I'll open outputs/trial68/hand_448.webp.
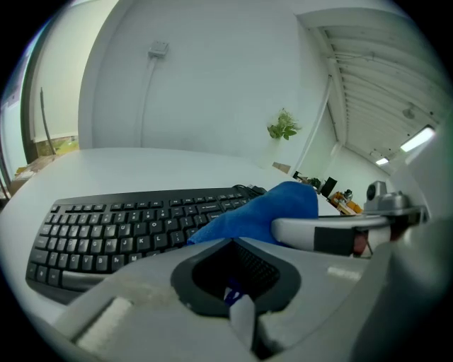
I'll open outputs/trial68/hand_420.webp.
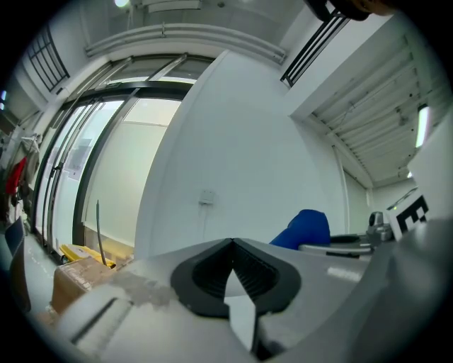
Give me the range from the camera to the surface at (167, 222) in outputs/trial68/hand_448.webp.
approximately 11.7 centimeters

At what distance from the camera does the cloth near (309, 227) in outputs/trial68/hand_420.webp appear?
approximately 13.7 centimeters

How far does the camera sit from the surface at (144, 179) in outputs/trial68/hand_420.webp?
approximately 82.4 centimeters

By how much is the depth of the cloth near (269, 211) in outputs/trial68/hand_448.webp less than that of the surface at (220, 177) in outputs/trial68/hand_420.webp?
55.6 centimeters

